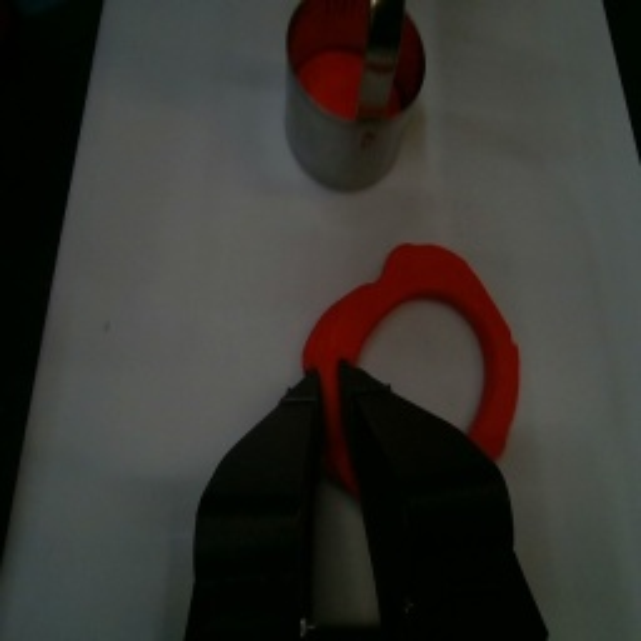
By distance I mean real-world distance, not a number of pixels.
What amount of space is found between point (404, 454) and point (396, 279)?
0.239 ft

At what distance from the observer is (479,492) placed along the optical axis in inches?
2.86

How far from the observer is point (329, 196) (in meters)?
0.16

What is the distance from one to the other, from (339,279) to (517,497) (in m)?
0.09

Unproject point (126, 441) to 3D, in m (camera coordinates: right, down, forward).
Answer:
(-0.065, 0.030, 0.129)

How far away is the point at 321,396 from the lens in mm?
131

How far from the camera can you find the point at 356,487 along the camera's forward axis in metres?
0.12

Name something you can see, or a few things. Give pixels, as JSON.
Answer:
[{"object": "red disc", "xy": [334, 91]}]

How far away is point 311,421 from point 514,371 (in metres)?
0.08

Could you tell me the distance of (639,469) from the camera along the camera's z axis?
0.14m

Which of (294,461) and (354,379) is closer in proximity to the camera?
(294,461)

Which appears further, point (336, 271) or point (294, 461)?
point (336, 271)

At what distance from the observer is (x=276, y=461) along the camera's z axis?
0.09 meters

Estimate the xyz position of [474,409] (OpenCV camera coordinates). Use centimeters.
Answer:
(5.7, 2.4, 14.4)

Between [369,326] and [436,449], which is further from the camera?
[369,326]

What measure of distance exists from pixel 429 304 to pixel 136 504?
0.12m

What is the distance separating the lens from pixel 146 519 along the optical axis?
0.407ft

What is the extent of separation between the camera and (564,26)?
20.2 cm
